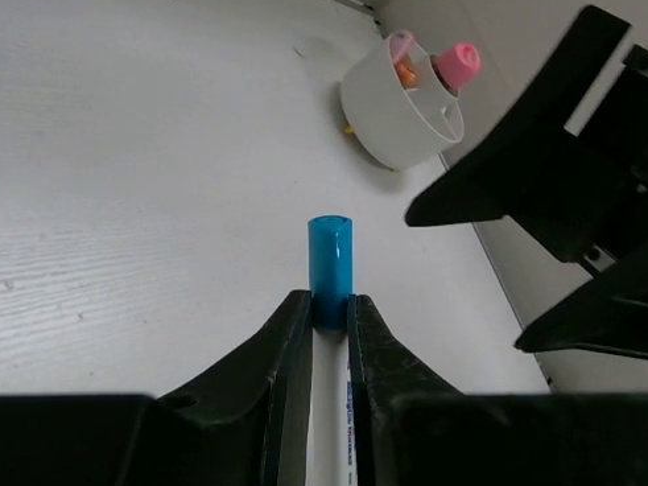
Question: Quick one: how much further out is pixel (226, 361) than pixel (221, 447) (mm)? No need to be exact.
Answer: 48 mm

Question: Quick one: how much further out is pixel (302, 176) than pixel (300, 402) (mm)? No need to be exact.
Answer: 410 mm

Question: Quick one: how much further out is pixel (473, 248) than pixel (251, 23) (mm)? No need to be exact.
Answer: 188 mm

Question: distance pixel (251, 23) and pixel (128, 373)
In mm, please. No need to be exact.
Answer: 410 mm

